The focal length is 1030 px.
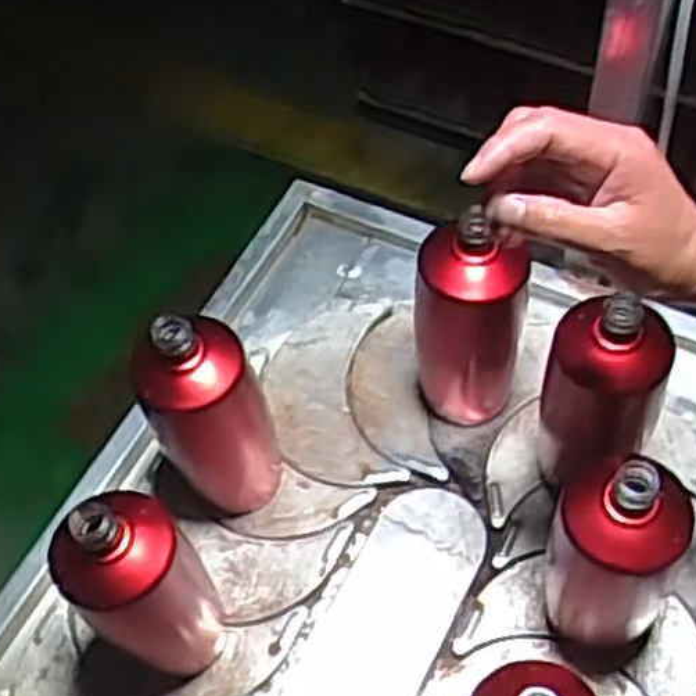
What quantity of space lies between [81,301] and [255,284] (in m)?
1.106

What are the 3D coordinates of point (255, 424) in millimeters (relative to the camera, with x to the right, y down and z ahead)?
(-73, 61, 816)

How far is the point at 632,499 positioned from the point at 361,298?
0.419 m

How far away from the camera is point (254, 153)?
2053 millimetres

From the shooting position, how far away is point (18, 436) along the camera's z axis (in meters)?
1.791

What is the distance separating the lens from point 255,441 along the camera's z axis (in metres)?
0.821

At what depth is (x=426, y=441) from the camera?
847 mm

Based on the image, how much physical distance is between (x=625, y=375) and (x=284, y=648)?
1.057 feet

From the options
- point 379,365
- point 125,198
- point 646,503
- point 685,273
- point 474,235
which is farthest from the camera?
point 125,198

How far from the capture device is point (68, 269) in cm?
195.3

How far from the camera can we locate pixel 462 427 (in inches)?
33.36

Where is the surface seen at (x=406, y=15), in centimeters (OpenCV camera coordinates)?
(10.5, -58.3, 186.4)

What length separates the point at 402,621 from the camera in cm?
76.2

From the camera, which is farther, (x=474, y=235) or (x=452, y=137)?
(x=452, y=137)

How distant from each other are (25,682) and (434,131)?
60.73 inches

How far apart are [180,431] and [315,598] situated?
0.536ft

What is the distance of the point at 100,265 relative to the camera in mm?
1965

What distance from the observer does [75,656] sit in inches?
30.24

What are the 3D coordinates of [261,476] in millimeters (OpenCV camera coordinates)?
(-70, 103, 831)

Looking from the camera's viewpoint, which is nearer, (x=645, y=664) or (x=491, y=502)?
(x=645, y=664)

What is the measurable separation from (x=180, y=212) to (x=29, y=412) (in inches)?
17.83

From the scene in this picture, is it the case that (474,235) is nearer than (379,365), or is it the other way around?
(474,235)

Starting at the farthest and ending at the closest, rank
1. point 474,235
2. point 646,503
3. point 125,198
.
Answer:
point 125,198 → point 474,235 → point 646,503
